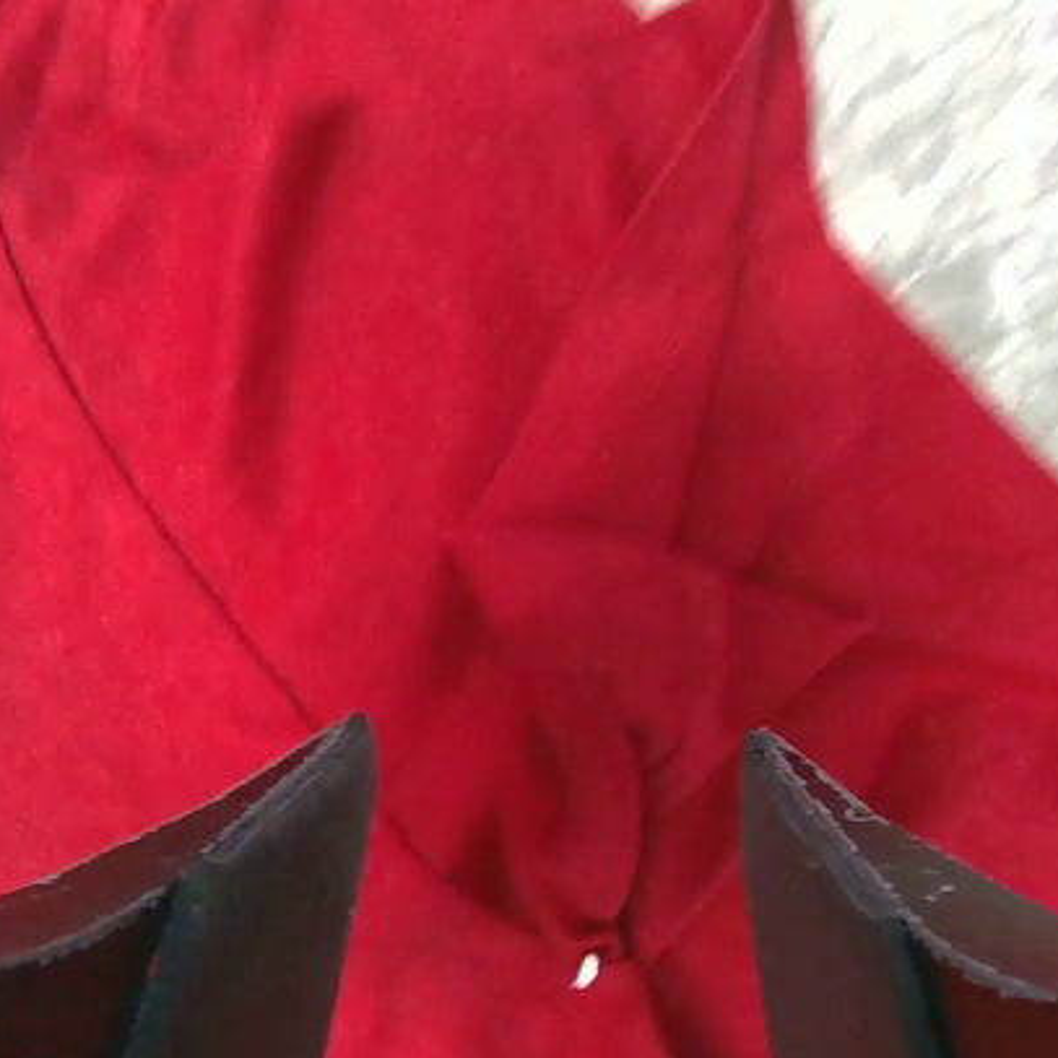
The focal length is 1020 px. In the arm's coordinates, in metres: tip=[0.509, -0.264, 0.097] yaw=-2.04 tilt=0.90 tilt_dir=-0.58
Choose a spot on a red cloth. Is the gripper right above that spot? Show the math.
Red cloth: pixel (261, 370)
Going straight down, the gripper lands at: (528, 716)
Error right in the picture ≈ -0.055 m
Error up in the picture ≈ 0.070 m
Picture right, in the arm's axes = (cos(yaw), sin(yaw)) = (cos(-2.04), sin(-2.04)) = (-0.452, -0.892)
Picture up, in the arm's axes = (-sin(yaw), cos(yaw)) = (0.892, -0.452)
Move = error right × picture right + error up × picture up = -0.055 × (-0.452, -0.892) + 0.070 × (0.892, -0.452) = (0.087, 0.017) m
Target = tip + move = (0.509, -0.264) + (0.087, 0.017) = (0.596, -0.247) m
Length of the move = √(0.087² + 0.017²) = 0.089 m
Lined up (within 0.02 m)? 0.089 ≥ 0.02, so no
